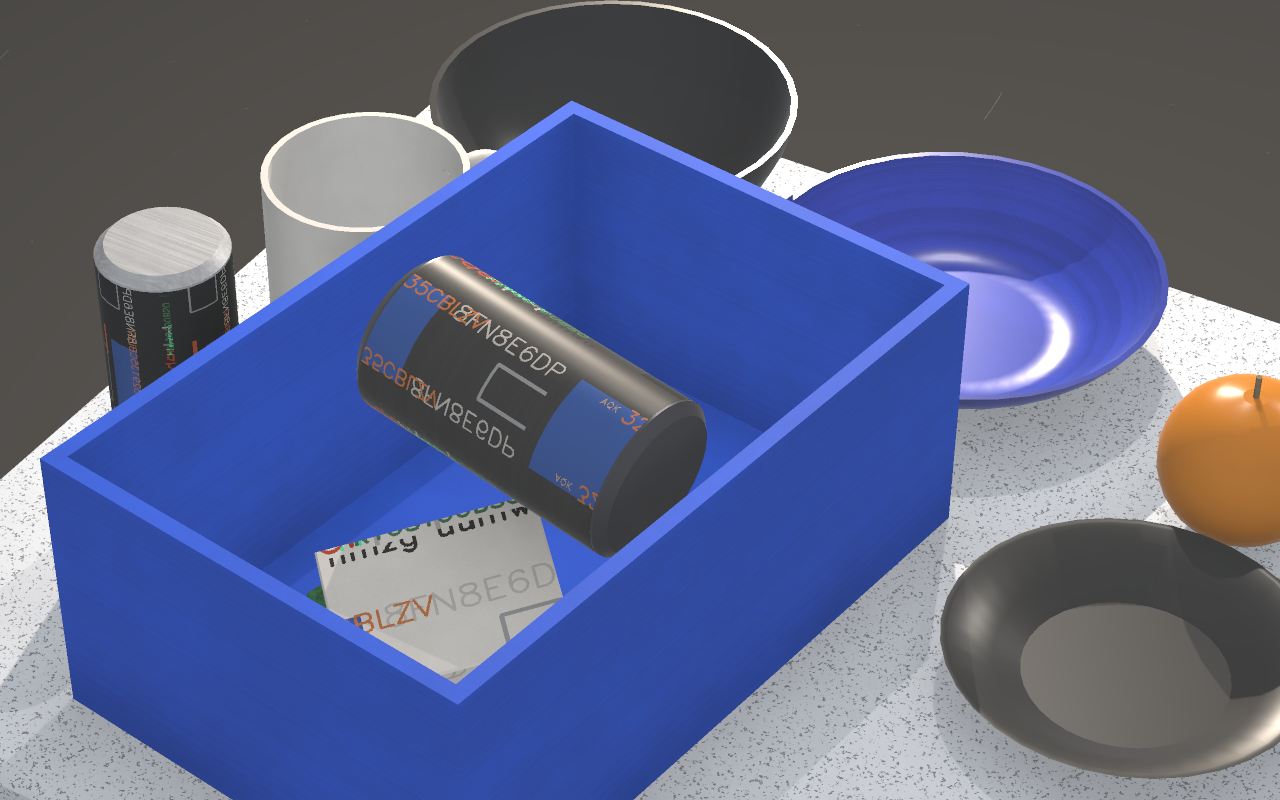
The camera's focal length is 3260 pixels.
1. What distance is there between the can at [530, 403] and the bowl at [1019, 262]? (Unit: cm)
36
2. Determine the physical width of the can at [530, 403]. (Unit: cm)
7
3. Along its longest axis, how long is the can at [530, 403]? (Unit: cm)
13
